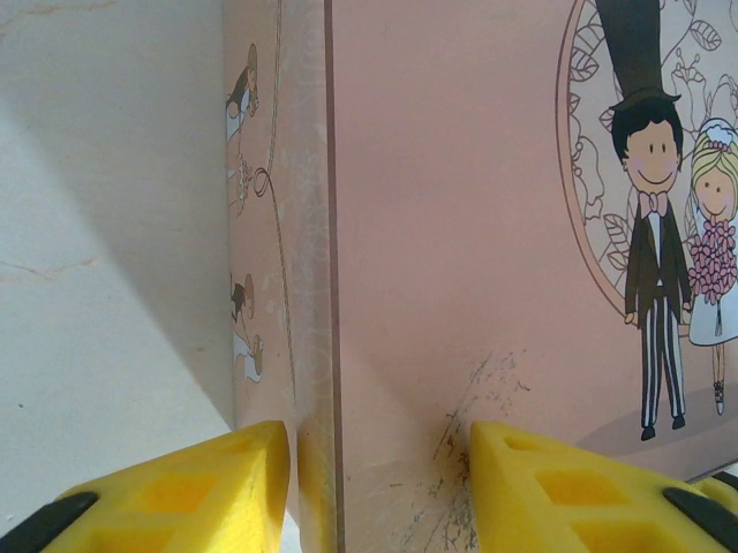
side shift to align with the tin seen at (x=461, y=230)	18 mm right
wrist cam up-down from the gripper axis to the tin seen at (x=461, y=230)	39 mm up
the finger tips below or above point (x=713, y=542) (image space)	above
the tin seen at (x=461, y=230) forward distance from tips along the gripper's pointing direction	21 mm
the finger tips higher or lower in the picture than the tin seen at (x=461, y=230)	lower
